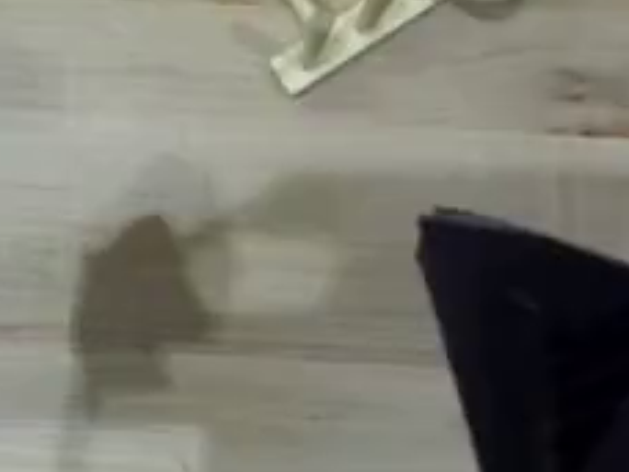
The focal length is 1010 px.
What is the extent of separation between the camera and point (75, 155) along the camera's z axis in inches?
15.10

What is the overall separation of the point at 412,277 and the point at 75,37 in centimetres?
16.0

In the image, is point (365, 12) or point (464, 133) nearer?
point (365, 12)

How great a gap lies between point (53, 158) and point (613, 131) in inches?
8.53

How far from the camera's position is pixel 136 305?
384 mm

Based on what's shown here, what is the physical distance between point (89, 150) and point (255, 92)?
6.8cm

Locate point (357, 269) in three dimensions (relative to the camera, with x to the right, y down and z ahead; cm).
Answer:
(1.5, 1.2, 39.3)

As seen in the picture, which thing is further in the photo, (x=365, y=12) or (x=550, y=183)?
(x=550, y=183)

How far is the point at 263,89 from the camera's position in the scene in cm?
39.2

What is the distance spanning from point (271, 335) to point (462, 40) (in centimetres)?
13.7

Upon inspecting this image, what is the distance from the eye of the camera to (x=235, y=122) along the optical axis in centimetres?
39.0

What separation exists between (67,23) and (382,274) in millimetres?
157

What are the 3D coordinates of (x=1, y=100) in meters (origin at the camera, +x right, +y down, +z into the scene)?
(-0.122, -0.053, 0.381)

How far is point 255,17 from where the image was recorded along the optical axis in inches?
15.44

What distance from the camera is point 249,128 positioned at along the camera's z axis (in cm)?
39.1

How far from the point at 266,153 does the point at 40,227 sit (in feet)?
0.30

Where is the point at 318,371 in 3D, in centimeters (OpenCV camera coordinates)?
(0.1, 5.1, 39.1)

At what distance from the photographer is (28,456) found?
379 millimetres

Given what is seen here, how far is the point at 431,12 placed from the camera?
39.9 centimetres

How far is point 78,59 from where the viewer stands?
385 millimetres
